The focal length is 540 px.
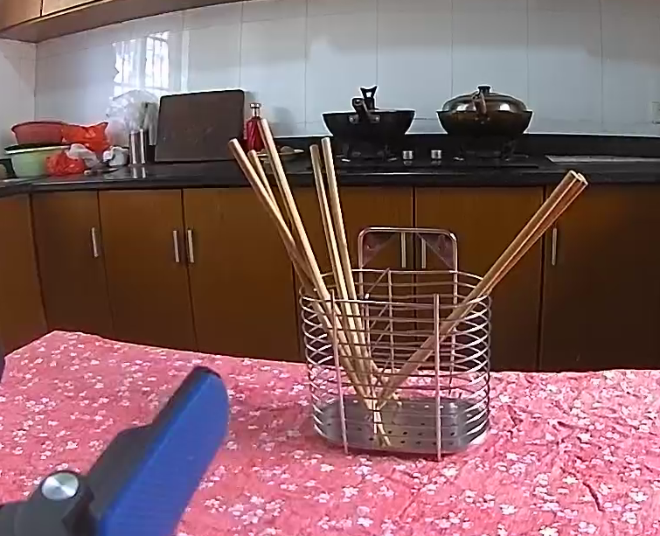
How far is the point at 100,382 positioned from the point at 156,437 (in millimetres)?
501

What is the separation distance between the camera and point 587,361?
1.480 meters

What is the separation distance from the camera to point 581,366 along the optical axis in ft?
4.888

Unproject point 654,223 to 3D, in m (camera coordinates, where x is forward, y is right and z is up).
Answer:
(1.321, 0.911, 0.117)

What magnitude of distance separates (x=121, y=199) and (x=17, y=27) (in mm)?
1151

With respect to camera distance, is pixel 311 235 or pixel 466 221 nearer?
pixel 466 221

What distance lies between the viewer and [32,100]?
7.971 feet

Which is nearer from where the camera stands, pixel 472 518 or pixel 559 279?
pixel 472 518

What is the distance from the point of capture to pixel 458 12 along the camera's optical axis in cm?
183.1

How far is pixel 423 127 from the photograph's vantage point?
196.6 centimetres

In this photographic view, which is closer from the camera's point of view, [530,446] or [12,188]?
[530,446]

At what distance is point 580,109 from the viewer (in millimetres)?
1794

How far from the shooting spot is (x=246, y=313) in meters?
1.710

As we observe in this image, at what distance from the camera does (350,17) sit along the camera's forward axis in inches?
76.55

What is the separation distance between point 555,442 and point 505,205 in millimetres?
1125

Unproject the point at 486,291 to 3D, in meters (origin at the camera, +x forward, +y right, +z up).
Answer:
(0.368, 0.110, -0.017)

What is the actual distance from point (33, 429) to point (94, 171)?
183.6 cm
